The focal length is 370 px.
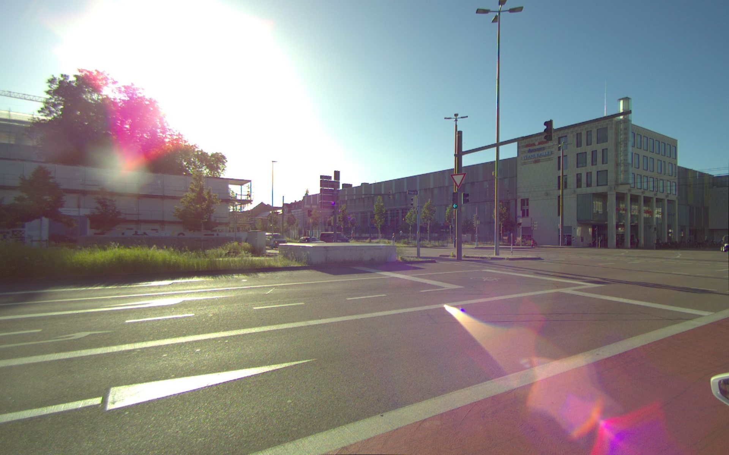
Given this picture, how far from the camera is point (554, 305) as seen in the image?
23.8 feet

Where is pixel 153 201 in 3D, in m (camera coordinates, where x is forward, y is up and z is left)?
(43.59, 3.23, 24.93)

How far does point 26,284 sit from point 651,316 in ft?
41.8

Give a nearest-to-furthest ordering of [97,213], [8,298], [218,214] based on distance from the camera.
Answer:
[8,298] < [97,213] < [218,214]

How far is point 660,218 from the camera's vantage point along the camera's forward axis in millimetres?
73605

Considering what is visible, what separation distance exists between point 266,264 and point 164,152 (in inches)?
1852

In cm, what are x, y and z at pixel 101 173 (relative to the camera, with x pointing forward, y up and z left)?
(4092, 600, 2903)

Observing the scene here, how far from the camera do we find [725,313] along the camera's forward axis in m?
6.76

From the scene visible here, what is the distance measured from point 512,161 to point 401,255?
69.3 m

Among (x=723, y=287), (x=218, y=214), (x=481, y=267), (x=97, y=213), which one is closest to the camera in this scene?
(x=723, y=287)

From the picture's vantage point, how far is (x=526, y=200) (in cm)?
7445

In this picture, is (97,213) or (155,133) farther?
(155,133)

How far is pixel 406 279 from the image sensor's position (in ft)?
33.9

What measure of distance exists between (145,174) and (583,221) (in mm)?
70918

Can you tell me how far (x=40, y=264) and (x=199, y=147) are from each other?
65.3 meters

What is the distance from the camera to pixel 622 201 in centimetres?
6549

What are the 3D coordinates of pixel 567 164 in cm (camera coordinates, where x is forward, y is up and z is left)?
(6827, 1153, -3661)

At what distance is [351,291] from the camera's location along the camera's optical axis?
8.38 meters

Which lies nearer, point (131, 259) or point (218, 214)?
point (131, 259)

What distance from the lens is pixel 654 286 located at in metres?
9.97

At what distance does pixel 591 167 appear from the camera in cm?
6495

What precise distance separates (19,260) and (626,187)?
78254 mm

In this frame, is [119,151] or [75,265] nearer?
[75,265]
